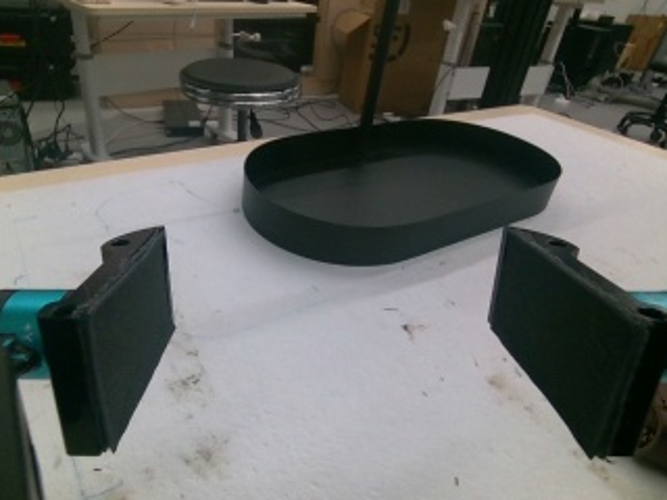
- Euclidean the tray located at x=403, y=192–point x=559, y=355: 32 centimetres.
- depth of point x=376, y=411: 21 centimetres.
- point x=559, y=355 camera distance: 9 centimetres.
